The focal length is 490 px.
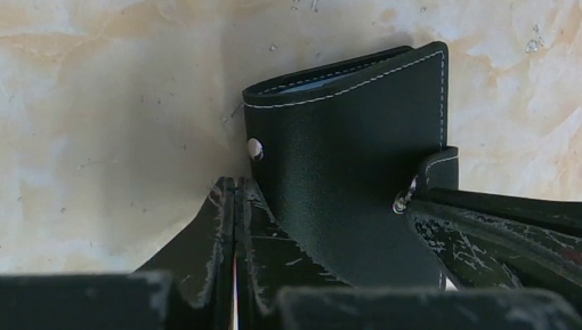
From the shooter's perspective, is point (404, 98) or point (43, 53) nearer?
point (43, 53)

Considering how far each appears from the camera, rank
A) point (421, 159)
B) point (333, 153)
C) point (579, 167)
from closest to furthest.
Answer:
point (333, 153) < point (421, 159) < point (579, 167)

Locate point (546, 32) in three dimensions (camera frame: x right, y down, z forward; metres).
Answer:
(0.107, -0.057, 0.218)

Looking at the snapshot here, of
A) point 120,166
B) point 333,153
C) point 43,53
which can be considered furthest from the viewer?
point 333,153

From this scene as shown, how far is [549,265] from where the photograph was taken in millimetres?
126

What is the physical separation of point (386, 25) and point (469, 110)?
0.195 ft

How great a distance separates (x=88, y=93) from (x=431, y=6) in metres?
0.12

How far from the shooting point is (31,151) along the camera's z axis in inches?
4.61

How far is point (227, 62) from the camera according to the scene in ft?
0.46

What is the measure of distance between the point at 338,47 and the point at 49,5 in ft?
0.29

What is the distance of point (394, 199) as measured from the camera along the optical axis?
174 millimetres

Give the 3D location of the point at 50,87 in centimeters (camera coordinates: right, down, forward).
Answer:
(-5.9, -1.9, 11.5)

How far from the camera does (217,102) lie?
0.14 metres

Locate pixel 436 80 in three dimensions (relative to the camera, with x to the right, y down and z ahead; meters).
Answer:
(0.048, -0.029, 0.171)

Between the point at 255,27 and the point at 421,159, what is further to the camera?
the point at 421,159

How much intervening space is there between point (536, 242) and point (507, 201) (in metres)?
0.02

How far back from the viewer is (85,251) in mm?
134

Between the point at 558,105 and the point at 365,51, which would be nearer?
the point at 365,51

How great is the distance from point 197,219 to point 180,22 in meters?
0.06

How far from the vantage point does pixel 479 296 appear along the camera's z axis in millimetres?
36

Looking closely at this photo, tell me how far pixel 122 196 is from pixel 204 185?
0.03 meters

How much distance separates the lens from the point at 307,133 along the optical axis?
14.6cm

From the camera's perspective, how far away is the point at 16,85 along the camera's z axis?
4.35 inches
